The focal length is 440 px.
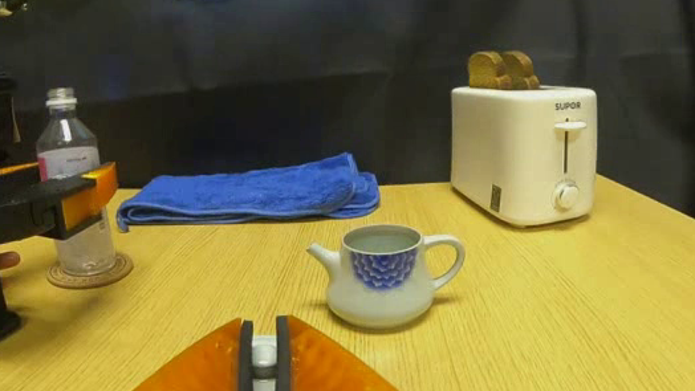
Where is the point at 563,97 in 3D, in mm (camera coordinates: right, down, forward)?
(234, -106, 398)

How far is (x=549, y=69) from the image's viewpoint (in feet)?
2.072

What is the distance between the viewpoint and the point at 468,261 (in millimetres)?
392

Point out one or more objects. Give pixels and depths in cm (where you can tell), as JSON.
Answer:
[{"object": "folded blue towel", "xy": [251, 191], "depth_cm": 56.0}, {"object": "white toaster", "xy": [523, 155], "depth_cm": 42.5}, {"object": "wooden table", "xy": [602, 341]}, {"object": "teapot lid", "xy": [264, 354], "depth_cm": 12.2}]

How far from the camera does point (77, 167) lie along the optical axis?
29.7 centimetres

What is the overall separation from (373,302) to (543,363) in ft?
0.417

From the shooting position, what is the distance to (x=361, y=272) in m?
0.285

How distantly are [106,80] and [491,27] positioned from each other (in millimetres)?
645

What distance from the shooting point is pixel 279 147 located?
65.2 cm

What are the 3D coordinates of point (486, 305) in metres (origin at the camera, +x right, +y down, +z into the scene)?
(0.110, 0.098, 0.311)

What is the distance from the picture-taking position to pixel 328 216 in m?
0.543

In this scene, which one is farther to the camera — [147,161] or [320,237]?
[147,161]

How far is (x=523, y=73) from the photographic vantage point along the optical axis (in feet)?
1.557

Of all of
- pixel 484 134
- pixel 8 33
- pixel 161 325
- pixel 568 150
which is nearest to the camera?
pixel 161 325

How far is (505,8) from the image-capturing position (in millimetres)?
599

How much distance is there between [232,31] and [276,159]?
0.788 ft

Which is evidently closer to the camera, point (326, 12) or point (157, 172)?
point (326, 12)

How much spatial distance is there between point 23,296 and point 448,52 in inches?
26.04
